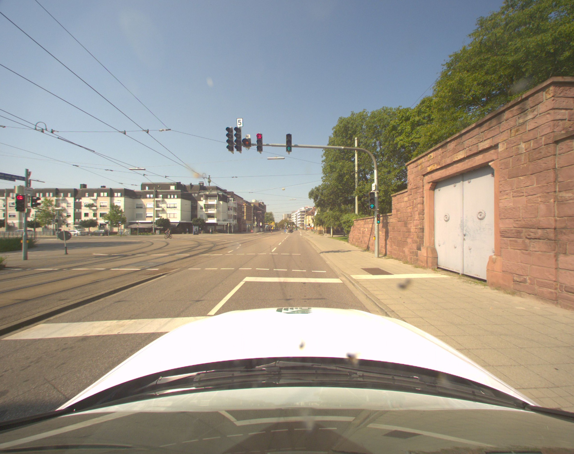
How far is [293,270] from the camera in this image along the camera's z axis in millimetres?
7823

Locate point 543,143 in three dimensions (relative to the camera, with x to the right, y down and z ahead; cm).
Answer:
(449, -144, 382)

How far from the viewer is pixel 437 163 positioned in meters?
6.76

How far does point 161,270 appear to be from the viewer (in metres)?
8.16

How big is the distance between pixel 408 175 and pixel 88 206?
254ft

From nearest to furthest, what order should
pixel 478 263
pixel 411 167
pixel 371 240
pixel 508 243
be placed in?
pixel 508 243 < pixel 478 263 < pixel 411 167 < pixel 371 240

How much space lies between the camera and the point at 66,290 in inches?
223

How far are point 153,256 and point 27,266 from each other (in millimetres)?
4687

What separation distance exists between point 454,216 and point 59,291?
11.0 metres

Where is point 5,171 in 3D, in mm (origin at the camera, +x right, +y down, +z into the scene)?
(-13322, -2503, 10011)

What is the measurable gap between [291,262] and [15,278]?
935cm

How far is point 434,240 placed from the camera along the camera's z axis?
7.34 metres

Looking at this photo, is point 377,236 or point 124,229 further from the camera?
point 124,229

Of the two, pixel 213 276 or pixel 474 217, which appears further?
pixel 213 276

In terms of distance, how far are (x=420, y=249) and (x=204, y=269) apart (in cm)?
789

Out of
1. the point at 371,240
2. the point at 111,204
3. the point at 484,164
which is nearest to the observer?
the point at 484,164

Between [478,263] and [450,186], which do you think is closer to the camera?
[478,263]

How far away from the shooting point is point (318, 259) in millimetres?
10745

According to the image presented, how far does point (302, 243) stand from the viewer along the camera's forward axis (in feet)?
71.9

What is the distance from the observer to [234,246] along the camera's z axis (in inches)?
740

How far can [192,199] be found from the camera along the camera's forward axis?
67784mm

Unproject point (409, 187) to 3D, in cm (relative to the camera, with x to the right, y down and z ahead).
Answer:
(465, -149, 844)

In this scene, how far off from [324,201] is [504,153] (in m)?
19.6
